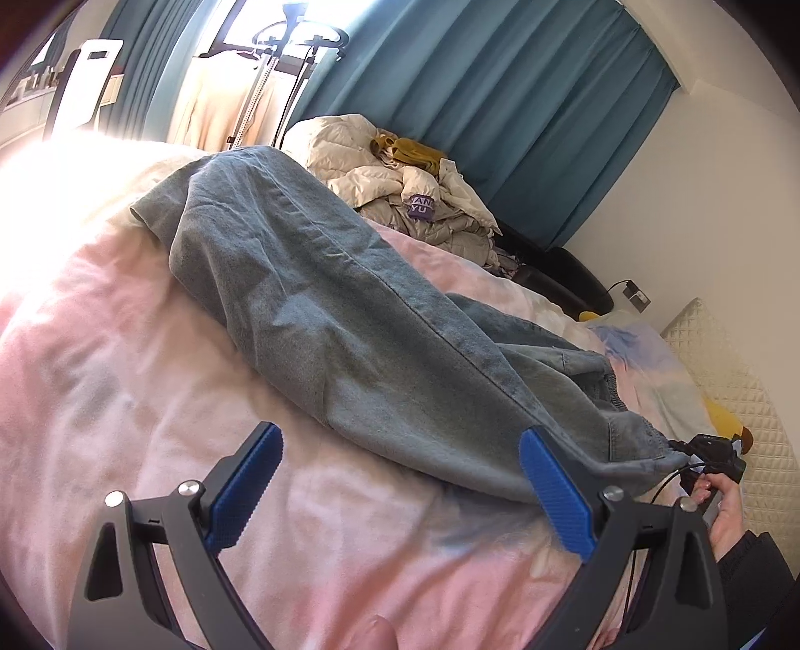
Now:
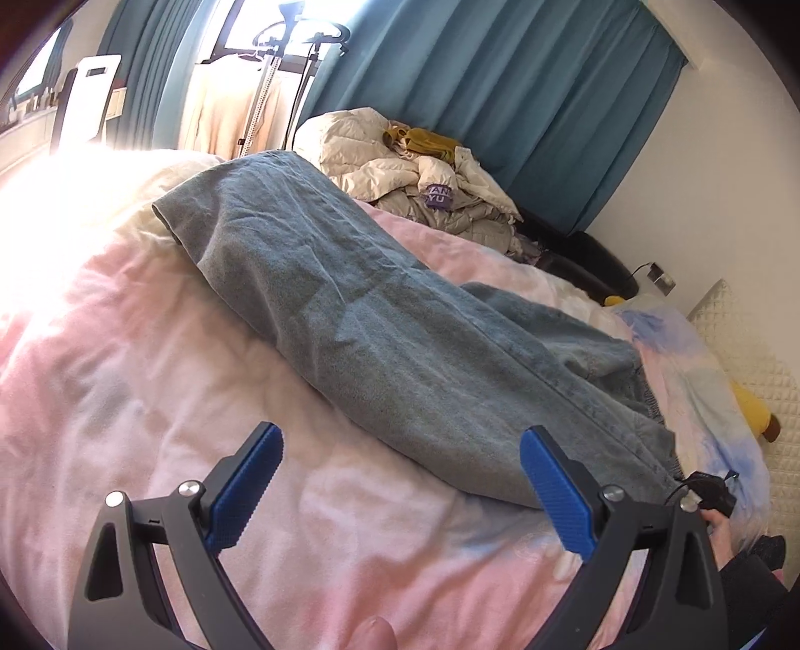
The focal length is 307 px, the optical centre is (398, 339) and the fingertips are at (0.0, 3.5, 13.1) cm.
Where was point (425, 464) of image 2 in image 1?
[406, 465]
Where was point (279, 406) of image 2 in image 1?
[267, 406]
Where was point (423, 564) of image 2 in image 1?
[406, 561]
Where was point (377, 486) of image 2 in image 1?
[362, 485]
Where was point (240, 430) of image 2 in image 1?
[231, 429]
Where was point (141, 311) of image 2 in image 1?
[132, 304]
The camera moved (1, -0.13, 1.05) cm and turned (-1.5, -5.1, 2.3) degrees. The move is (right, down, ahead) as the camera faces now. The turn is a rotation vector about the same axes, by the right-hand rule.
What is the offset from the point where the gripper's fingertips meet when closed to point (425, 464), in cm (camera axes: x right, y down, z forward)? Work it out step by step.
Same point in image 1: (406, 465)
Lens distortion: too large to triangulate
Depth by eye ≈ 21.4 cm
Right of the camera ≈ 2.0 cm
Down from the camera ≈ 9.3 cm
Offset = (right, down, depth) − fingertips = (2.0, 9.3, 21.4) − (0.0, 3.5, 13.1) = (2.0, 5.8, 8.3) cm
Between the fingers? no
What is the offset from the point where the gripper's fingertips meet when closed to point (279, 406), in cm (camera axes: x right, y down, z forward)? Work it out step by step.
Same point in image 1: (267, 406)
Lens distortion: too large to triangulate
Depth by eye ≈ 21.0 cm
Right of the camera ≈ -8.8 cm
Down from the camera ≈ 4.9 cm
Offset = (right, down, depth) − fingertips = (-8.8, 4.9, 21.0) − (0.0, 3.5, 13.1) = (-8.8, 1.4, 7.9) cm
Between the fingers? no
